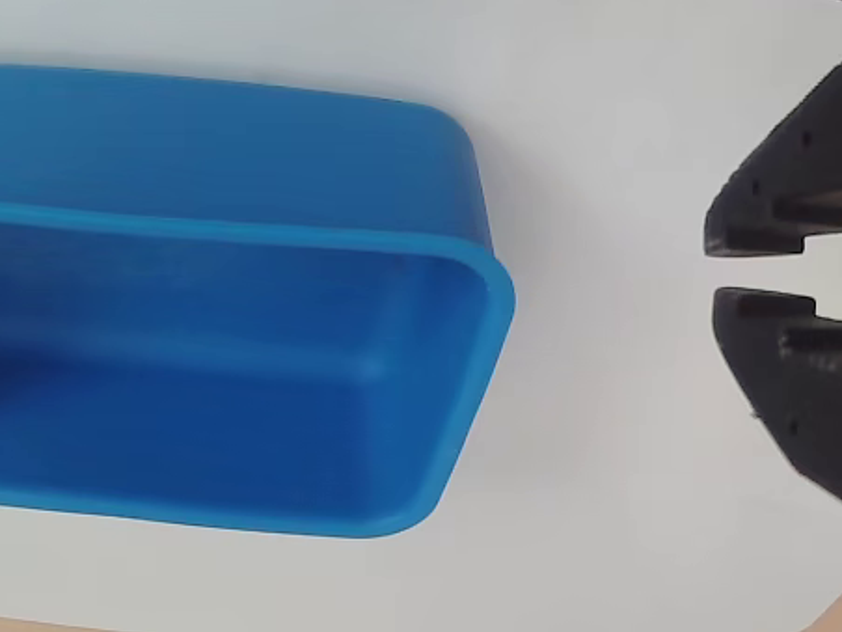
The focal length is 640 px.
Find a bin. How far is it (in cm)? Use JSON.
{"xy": [200, 312], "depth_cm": 26.7}
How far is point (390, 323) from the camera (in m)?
0.27
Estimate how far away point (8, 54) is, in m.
0.22
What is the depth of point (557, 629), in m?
0.41
